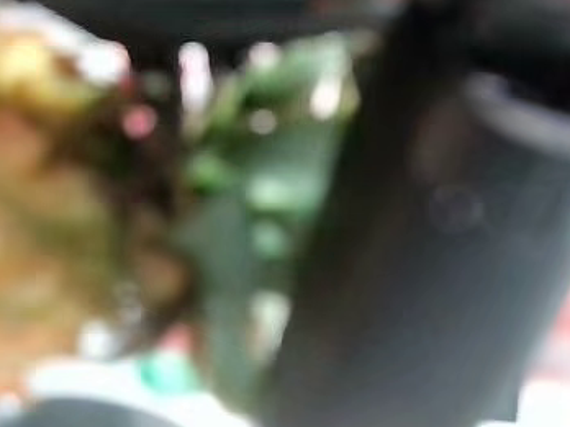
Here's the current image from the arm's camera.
Straight-line distance, the spot at pixel 213,180 to the spot at pixel 169,293? Report lengths in cm. A rough figure will do. Spell it out.
Two centimetres
Straight-line distance, the spot at pixel 403,89 to the spot at pixel 20,259? Report lengths in cm. A rough figure will do. Spell it out.
Six centimetres
Straight-line distance, the spot at pixel 115,30 to the spot at pixel 77,346? Report lengths in cm. A rough figure will do. Spell it out.
Six centimetres
How far away from the viewer does the spot at pixel 169,293 sit? Report lengths in cm. A rough figure will do. Spell it out.
Nine centimetres
